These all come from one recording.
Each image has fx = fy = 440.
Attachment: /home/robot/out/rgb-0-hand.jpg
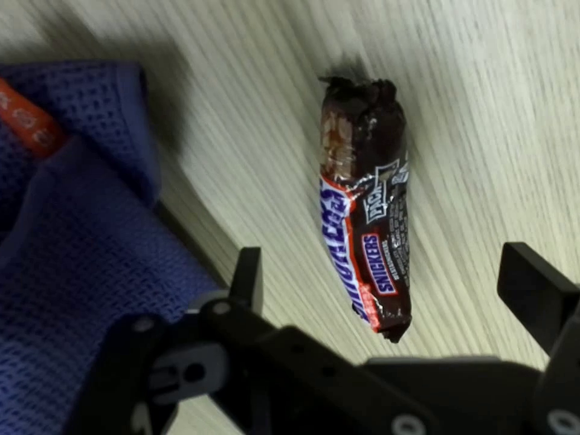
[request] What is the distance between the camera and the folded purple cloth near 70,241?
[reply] About 17.0 cm.
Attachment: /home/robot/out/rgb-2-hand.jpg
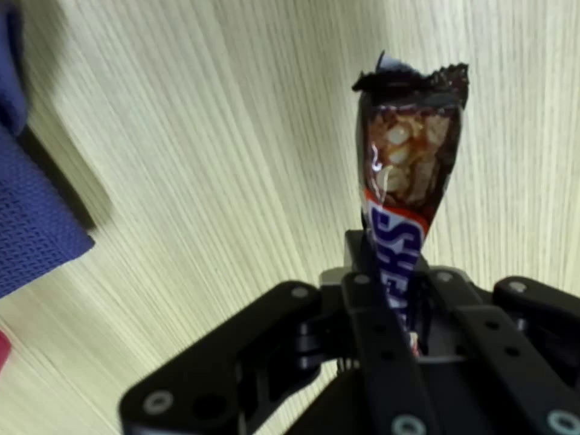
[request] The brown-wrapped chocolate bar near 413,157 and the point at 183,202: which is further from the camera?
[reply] The point at 183,202.
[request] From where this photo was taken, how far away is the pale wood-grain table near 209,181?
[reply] About 24.4 cm.
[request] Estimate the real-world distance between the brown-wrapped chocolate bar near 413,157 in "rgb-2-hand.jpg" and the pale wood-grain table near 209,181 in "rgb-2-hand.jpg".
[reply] About 14.4 cm.
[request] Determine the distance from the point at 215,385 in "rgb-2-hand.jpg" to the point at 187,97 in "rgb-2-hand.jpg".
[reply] About 16.0 cm.
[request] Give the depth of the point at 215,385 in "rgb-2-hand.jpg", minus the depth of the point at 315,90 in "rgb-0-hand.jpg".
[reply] -9.0 cm.
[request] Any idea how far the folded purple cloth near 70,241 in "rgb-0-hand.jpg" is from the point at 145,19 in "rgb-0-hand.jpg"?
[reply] About 8.8 cm.
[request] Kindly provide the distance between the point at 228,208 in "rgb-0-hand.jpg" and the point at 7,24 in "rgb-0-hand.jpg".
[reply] About 11.1 cm.
